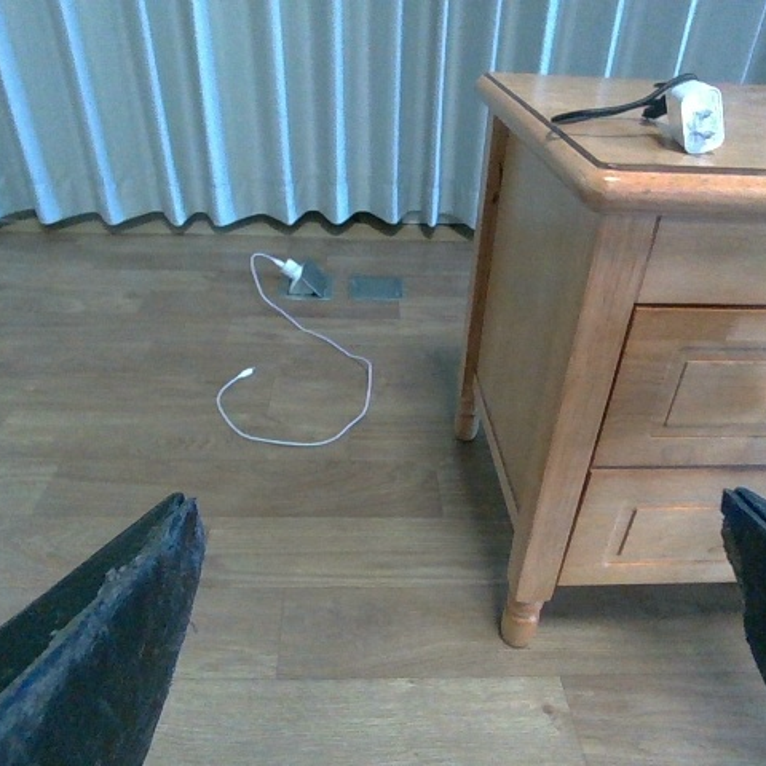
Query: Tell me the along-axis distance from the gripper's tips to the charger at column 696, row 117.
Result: The charger at column 696, row 117 is 35.6 cm ahead.
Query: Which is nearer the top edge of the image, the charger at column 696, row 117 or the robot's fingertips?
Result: The charger at column 696, row 117 is closer to the top edge than the robot's fingertips.
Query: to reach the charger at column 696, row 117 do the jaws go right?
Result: yes
